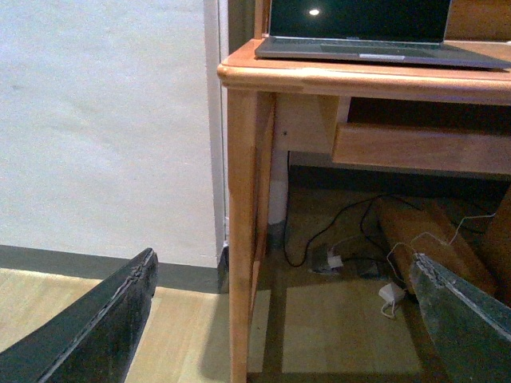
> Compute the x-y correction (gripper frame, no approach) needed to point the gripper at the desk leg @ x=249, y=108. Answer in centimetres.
Shift 1.5 centimetres to the left and 3.1 centimetres down.
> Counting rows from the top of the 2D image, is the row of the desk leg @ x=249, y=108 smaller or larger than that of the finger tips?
The row number is smaller for the desk leg @ x=249, y=108.
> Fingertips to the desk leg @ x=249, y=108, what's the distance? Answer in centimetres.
31.1 centimetres away.
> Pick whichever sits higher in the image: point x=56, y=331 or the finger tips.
In the image, the finger tips appear higher than point x=56, y=331.
